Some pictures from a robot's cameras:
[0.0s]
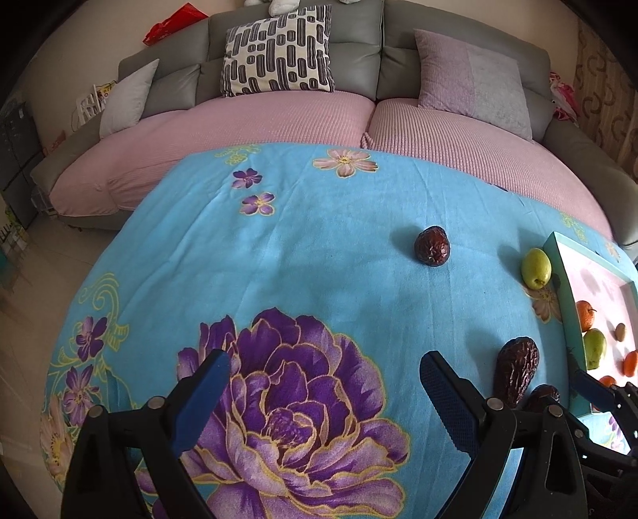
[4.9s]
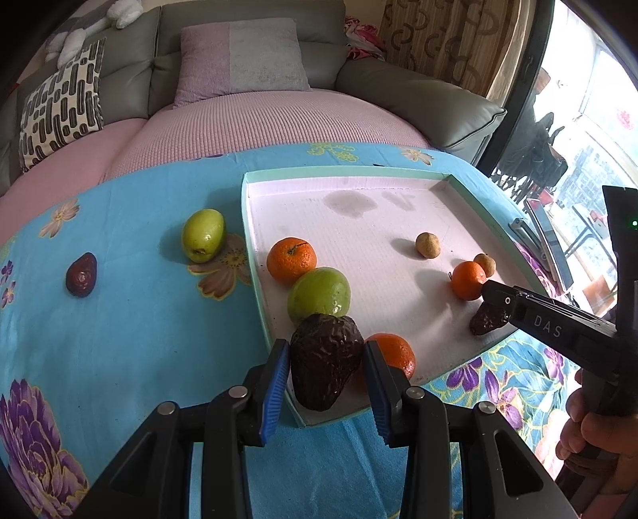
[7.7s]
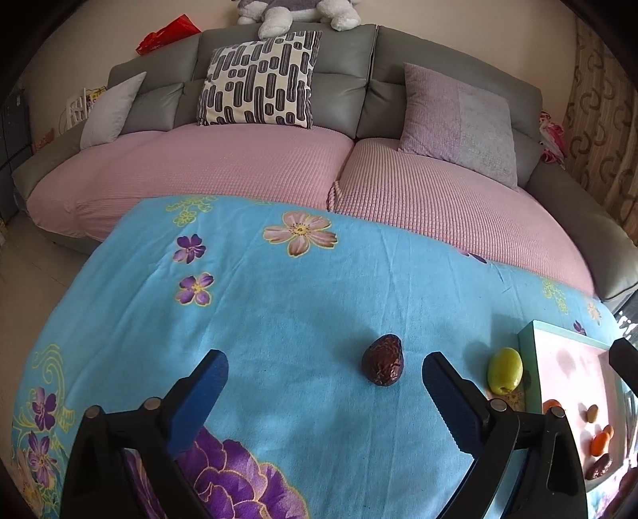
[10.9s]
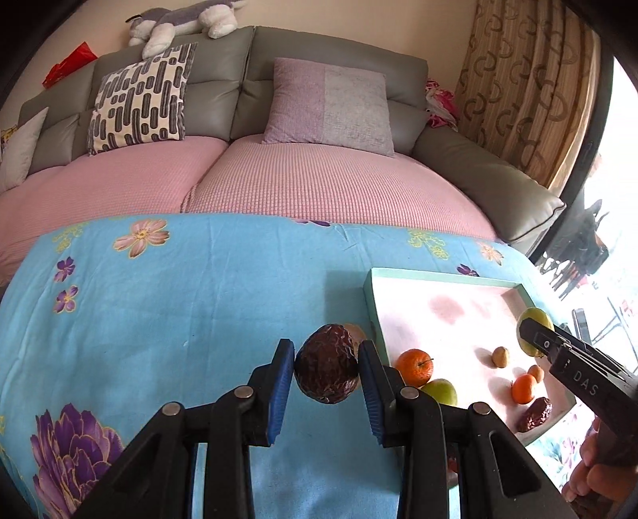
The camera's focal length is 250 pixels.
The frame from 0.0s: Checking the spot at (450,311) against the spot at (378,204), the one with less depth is the spot at (450,311).
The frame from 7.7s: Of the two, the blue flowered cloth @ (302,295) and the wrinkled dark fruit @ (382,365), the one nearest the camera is the wrinkled dark fruit.
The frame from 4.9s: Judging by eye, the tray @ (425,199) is 11.7 inches from the camera.
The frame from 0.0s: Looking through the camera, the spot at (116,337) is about 6.3 inches away.
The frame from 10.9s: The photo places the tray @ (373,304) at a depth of 9.4 inches.
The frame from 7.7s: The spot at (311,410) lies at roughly 6.6 inches from the camera.
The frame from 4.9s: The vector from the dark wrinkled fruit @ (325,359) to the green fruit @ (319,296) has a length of 1.7 inches.
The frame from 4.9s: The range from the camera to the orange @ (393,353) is 5.2 inches.
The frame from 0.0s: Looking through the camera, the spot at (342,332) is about 7.0 inches away.
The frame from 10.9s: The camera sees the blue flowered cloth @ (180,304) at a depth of 8.5 inches.
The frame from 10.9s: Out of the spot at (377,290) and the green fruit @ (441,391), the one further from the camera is the spot at (377,290).
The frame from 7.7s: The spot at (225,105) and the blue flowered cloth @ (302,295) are 27.1 inches apart.
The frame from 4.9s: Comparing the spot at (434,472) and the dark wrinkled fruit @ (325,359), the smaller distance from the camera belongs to the spot at (434,472).
